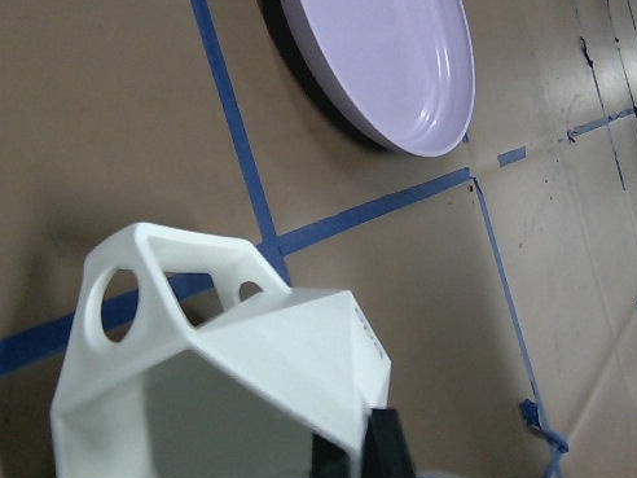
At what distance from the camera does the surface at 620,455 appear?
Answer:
I'd estimate 61.2 cm.
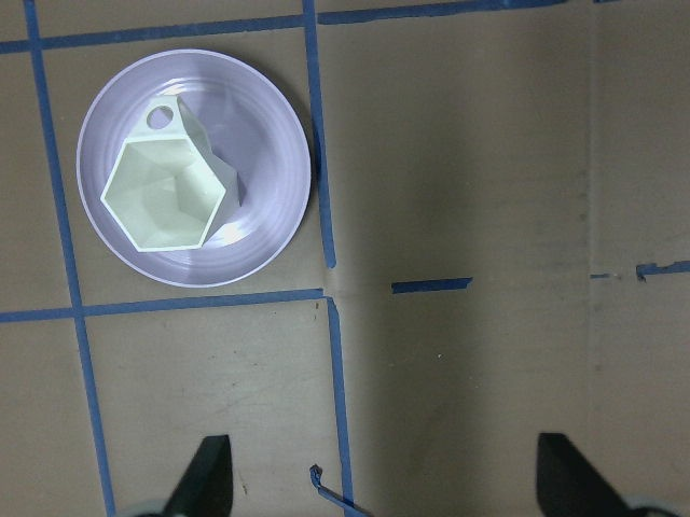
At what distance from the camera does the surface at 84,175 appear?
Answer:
I'd estimate 43.4 cm.
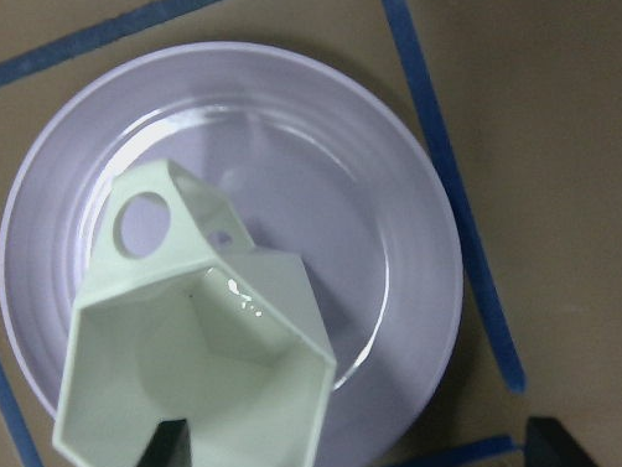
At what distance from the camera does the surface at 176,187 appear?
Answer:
I'd estimate 18.1 cm.
